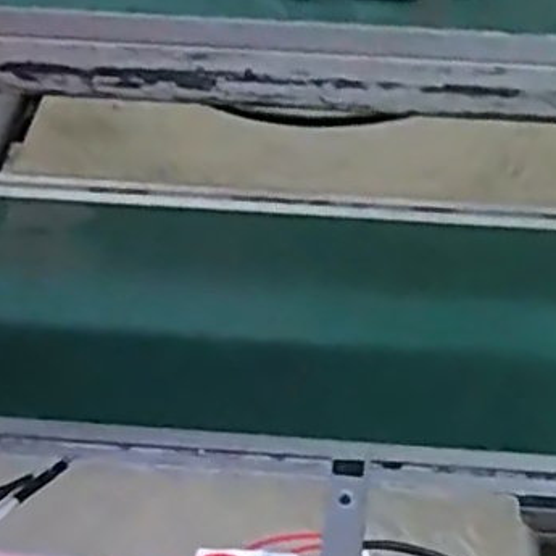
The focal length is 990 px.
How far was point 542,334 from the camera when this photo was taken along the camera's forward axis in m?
1.051

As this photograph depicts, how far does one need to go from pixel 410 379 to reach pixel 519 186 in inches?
10.97

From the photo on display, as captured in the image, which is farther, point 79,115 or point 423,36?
point 79,115

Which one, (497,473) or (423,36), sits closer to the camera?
(423,36)

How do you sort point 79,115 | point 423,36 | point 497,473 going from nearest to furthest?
point 423,36
point 497,473
point 79,115

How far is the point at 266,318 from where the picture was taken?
109.7 centimetres

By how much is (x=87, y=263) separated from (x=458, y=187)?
430 millimetres

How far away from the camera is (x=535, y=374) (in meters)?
1.051

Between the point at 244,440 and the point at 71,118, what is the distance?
0.454 meters

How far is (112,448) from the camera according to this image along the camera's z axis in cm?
84.9

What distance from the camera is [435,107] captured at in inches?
24.59

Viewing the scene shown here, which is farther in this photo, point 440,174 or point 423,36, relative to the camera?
point 440,174

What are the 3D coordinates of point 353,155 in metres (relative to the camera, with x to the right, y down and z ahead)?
(0.088, -0.140, 1.161)

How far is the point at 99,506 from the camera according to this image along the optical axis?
82.1 cm

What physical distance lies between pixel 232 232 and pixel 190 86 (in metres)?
0.460

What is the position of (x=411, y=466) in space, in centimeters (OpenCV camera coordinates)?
(11.5, 16.2, 83.5)

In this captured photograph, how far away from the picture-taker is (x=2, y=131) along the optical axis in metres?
1.156

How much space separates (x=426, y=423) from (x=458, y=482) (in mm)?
102

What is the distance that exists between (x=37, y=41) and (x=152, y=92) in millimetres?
73

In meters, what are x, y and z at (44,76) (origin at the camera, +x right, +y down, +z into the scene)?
(-0.139, -0.119, 0.607)

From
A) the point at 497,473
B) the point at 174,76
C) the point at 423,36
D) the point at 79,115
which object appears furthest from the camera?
the point at 79,115

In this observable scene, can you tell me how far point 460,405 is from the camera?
99.0 cm

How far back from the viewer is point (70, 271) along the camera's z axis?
1052 millimetres
